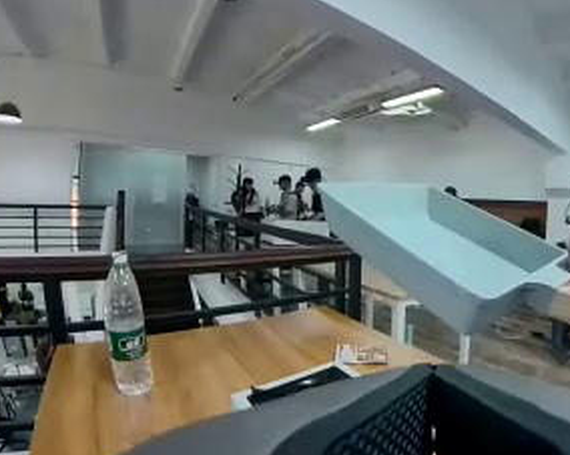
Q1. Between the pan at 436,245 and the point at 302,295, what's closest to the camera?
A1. The pan at 436,245

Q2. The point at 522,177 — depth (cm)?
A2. 354.5cm

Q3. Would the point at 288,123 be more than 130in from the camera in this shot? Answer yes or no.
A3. Yes

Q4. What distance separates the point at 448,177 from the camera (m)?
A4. 4.792m

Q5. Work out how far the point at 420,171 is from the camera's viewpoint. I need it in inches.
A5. 210.8in

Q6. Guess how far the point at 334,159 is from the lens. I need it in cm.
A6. 730.4cm

